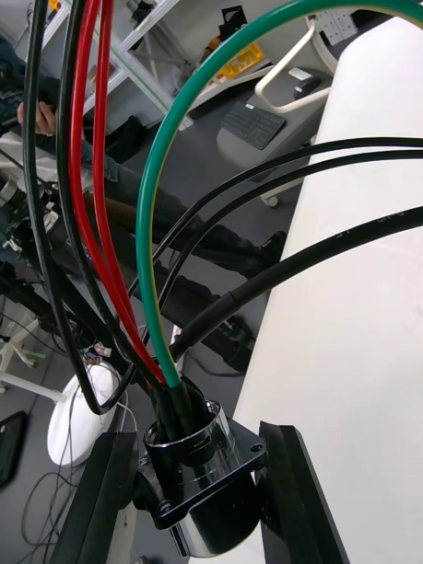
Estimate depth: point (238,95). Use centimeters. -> roughly 277.4 cm
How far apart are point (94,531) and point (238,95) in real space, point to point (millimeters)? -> roughly 3104 mm
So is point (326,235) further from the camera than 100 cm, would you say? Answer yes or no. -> no
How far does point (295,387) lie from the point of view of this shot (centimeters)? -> roughly 41.5 cm
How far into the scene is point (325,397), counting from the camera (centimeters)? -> roughly 38.5 cm
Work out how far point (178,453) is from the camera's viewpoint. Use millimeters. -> roughly 90 mm
